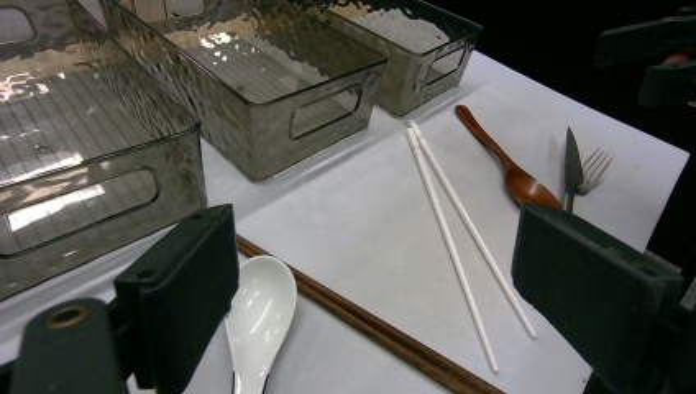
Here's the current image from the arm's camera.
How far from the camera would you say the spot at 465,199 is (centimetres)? ~32.7 cm.
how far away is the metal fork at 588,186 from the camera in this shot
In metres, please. ~0.367 m.
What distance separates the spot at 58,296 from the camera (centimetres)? ~20.6 cm.
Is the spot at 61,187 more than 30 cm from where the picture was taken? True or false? False.
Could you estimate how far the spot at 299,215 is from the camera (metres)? ~0.280 m.
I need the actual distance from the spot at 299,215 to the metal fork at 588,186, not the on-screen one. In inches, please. ~11.9 in.
